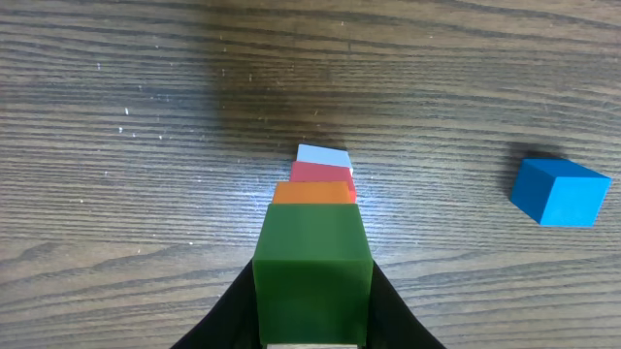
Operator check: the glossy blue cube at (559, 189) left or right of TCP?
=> The answer is right.
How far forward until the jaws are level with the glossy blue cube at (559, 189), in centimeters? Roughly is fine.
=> About 5 centimeters.
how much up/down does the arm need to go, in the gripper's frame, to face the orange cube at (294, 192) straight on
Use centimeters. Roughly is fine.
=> Go 2 centimeters up.
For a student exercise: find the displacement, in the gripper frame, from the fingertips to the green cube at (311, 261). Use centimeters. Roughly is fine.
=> 0 centimeters right, 2 centimeters up and 2 centimeters back to reach the green cube at (311, 261).
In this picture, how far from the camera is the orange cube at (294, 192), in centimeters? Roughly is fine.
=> Depth: 10 centimeters.
